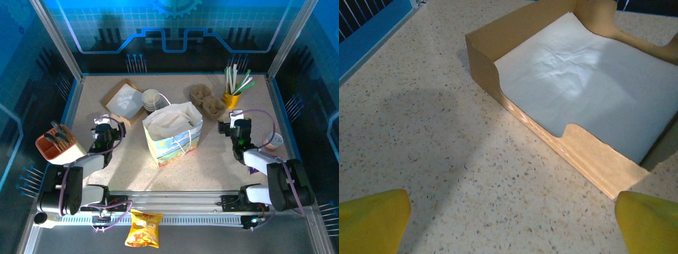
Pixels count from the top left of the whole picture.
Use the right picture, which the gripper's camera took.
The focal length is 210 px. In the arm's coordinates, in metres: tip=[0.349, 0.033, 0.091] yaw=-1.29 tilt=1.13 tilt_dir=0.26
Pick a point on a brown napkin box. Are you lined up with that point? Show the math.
Brown napkin box: at (577, 153)
Going straight down, the gripper lands at: (506, 236)
Error right in the image ~ 0.056 m
Error up in the image ~ 0.056 m
Image right, in the arm's axes = (cos(yaw), sin(yaw)) = (cos(-1.29), sin(-1.29)) = (0.277, -0.961)
Image up, in the arm's axes = (-sin(yaw), cos(yaw)) = (0.961, 0.277)
Move = error right * image right + error up * image up = 0.056 * (0.277, -0.961) + 0.056 * (0.961, 0.277) = (0.069, -0.038) m
New position = tip + move = (0.349, 0.033) + (0.069, -0.038) = (0.418, -0.005) m
Length of the move = sqrt(0.069**2 + (-0.038)**2) = 0.079 m
Lined up (within 0.02 m)? 0.079 >= 0.02, so no
